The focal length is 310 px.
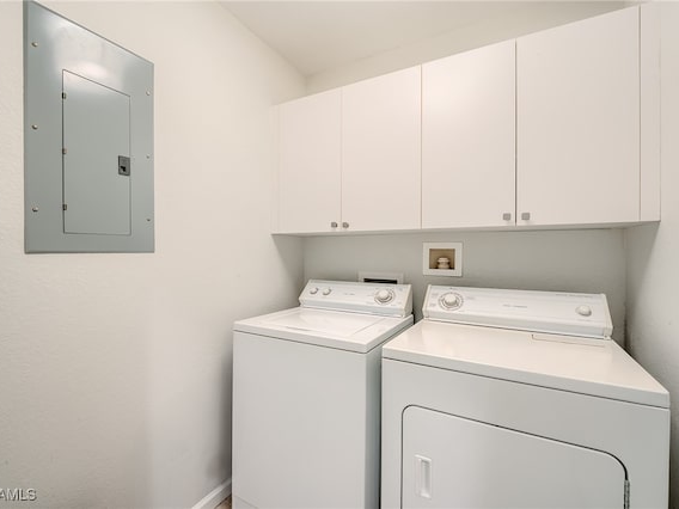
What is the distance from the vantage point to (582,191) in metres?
1.17

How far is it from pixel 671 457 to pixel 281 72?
254 centimetres

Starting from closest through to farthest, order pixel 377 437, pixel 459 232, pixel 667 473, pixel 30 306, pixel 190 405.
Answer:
pixel 667 473, pixel 30 306, pixel 377 437, pixel 190 405, pixel 459 232

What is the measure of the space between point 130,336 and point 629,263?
83.5 inches

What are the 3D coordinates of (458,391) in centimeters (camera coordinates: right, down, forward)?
(37, 43, 97)

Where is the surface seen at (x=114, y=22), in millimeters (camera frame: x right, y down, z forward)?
(-828, -854, 1121)

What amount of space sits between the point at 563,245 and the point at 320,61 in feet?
5.90

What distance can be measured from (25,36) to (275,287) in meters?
1.43

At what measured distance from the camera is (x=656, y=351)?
1107mm

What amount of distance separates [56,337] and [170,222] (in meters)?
0.56

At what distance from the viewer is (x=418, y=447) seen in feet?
3.36

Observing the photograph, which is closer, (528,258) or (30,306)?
(30,306)

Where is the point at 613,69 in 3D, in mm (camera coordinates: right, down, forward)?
(987, -665, 1120)

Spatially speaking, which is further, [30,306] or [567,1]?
[567,1]

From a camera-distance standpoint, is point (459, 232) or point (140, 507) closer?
point (140, 507)

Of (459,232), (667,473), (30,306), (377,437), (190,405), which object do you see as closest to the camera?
(667,473)

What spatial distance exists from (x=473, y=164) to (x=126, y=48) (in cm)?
146

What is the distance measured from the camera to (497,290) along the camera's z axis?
149 cm

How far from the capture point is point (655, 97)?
1.07m

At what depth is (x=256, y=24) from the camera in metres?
1.67

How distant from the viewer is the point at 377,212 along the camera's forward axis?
1.55 m

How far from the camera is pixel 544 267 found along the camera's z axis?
1540mm

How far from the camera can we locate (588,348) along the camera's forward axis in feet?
3.71
